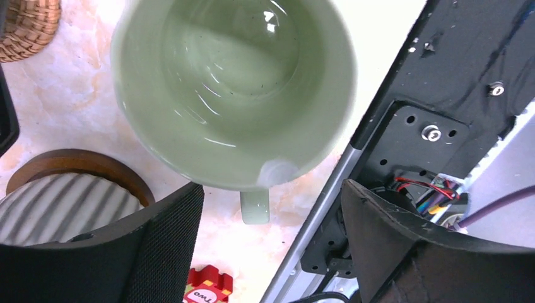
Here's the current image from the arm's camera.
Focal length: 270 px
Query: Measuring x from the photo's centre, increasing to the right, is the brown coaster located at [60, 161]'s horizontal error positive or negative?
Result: negative
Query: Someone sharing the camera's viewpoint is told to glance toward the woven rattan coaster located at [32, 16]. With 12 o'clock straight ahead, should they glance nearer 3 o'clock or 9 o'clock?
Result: 9 o'clock
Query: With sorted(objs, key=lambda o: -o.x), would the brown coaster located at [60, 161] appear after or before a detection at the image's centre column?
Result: after
